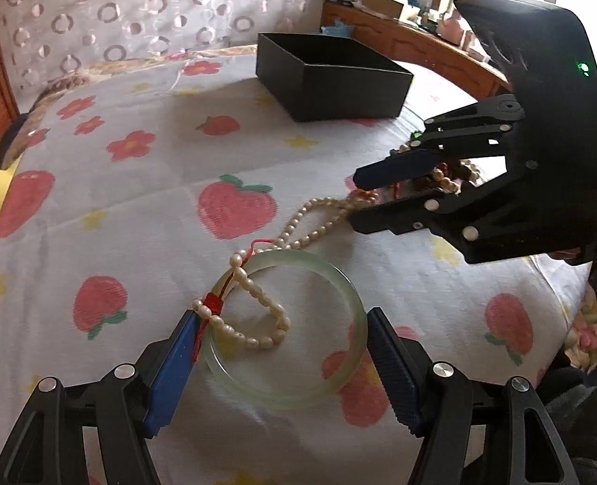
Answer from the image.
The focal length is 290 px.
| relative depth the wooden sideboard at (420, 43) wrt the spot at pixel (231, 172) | 105 cm |
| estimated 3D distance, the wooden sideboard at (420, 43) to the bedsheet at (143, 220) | 176 cm |
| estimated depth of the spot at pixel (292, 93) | 23 cm |
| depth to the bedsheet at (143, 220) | 16 cm |
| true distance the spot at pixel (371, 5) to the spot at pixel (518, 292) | 207 cm |
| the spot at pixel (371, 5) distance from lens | 141 cm |
